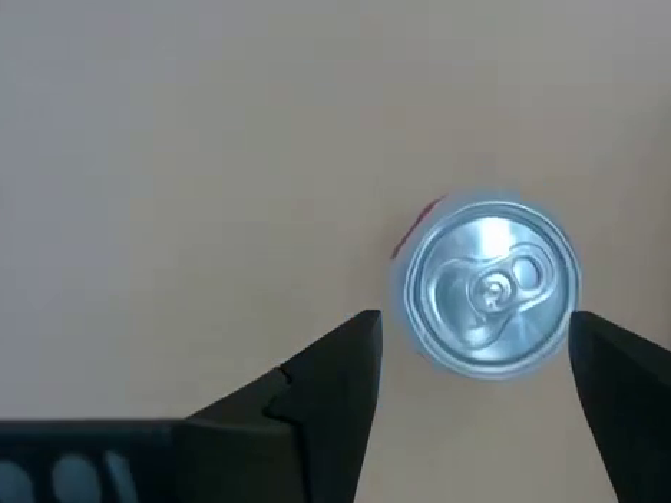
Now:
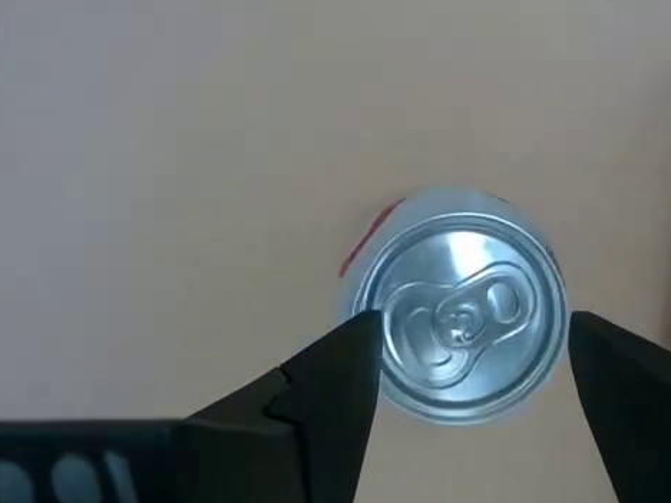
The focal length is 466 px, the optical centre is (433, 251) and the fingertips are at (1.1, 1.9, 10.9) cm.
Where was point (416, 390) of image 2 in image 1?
[455, 349]
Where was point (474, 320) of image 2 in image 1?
[504, 290]
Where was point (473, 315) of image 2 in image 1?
[503, 286]
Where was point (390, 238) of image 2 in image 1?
[434, 224]
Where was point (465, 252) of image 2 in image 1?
[495, 235]
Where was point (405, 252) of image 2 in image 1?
[445, 235]
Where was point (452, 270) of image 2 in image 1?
[485, 249]
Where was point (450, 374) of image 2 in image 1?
[484, 336]
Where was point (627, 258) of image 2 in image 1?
[641, 260]
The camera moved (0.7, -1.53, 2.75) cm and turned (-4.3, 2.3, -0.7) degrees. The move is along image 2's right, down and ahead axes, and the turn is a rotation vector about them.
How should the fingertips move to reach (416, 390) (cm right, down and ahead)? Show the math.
Same point in image 1: (455, 349)
Lens distortion: small
With the camera's turn undone = (455, 349) rotated by (4.3, -2.3, 0.7) degrees = (435, 313)
Shift in y = 313 - 390 = -77 px
Pixels from centre = 313 - 251 = 62 px
Depth = (focal length × move down - pixels from centre × move ahead) / shift = (466 × (-1.53) - 62 × 2.75) / (-77) = (-712.98 - 170.5) / (-77) = -883.48 / (-77) = 11.5 cm
Right of the camera = (x - centre x) × depth / focal length = (416 - 433) × 11.5 / 466 = -0.4 cm
Down from the camera = (y - centre y) × depth / focal length = (390 - 251) × 11.5 / 466 = 3.4 cm
Offset = (right, down, depth) - fingertips = (-0.4, 3.4, 11.5) - (1.1, 1.9, 10.9) = (-1.5, 1.5, 0.6) cm
Between the fingers? maybe
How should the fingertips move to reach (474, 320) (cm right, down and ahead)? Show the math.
Same point in image 1: (504, 290)
Lens distortion: small
With the camera's turn undone = (504, 290) rotated by (4.3, -2.3, 0.7) degrees = (484, 256)
Shift in y = 256 - 320 = -64 px
Pixels from centre = 256 - 251 = 5 px
Depth = (focal length × move down - pixels from centre × move ahead) / shift = (466 × (-1.53) - 5 × 2.75) / (-64) = (-712.98 - 13.75) / (-64) = -726.73 / (-64) = 11.4 cm
Right of the camera = (x - centre x) × depth / focal length = (474 - 433) × 11.4 / 466 = 1.0 cm
Down from the camera = (y - centre y) × depth / focal length = (320 - 251) × 11.4 / 466 = 1.7 cm
Offset = (right, down, depth) - fingertips = (1.0, 1.7, 11.4) - (1.1, 1.9, 10.9) = (-0.1, -0.2, 0.5) cm
Between the fingers? maybe
